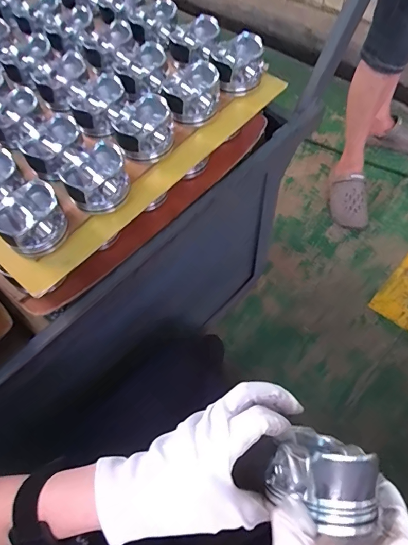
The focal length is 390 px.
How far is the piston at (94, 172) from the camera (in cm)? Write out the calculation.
Opposite edges: (99, 140), (99, 213)
Physical size ~ 9.7 cm
Size in pixels = 213 - 140 = 73 px
Distance = focal length * physical size / size in pixels = 390 * 9.7 / 73 = 51.8 cm
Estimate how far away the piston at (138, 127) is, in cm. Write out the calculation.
Opposite edges: (146, 93), (146, 162)
Physical size ~ 9.9 cm
Size in pixels = 162 - 93 = 69 px
Distance = focal length * physical size / size in pixels = 390 * 9.9 / 69 = 56.0 cm
